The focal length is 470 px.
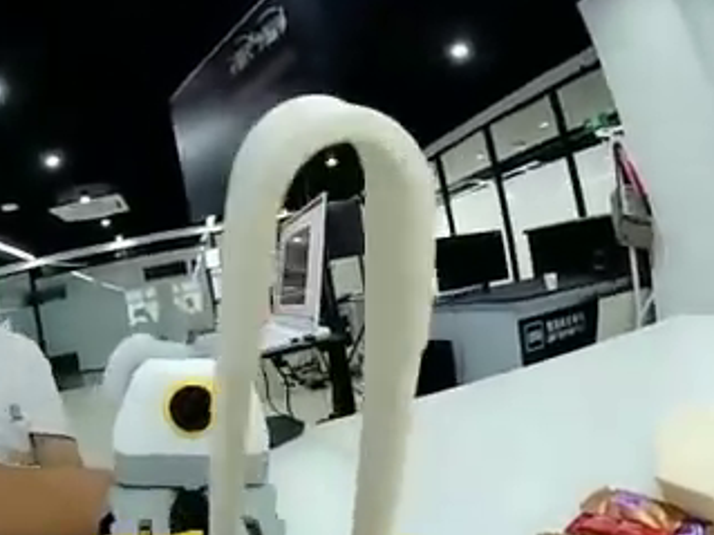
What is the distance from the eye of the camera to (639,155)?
2.37 metres

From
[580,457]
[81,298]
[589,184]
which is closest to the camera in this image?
[580,457]

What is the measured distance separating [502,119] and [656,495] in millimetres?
4382

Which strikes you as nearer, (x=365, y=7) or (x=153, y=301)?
(x=365, y=7)

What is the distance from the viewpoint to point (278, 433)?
0.64 m

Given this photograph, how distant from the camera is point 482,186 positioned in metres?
4.66

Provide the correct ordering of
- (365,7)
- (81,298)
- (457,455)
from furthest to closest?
(81,298) > (365,7) > (457,455)

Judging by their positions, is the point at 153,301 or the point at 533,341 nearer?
the point at 533,341

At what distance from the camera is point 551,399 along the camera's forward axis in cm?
62.7

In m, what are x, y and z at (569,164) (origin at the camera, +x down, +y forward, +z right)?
(-0.885, 3.591, 1.775)

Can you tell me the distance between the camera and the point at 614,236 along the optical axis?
268.1 centimetres

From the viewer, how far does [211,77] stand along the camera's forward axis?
3.129ft

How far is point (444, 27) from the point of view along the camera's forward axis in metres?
3.22

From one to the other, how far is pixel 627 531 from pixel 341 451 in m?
0.38

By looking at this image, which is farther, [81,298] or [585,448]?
[81,298]

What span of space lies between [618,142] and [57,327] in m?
5.32

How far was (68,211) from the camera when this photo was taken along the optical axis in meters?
4.30

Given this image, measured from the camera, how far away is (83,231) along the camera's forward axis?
4.49 metres

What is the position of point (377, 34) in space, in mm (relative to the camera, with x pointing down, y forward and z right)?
(-1733, 3216, 201)

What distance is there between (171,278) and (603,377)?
464.5 centimetres

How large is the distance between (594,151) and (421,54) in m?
1.54

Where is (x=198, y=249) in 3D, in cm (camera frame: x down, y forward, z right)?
(-21.1, 480.4, -166.7)

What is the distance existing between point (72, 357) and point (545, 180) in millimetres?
5012
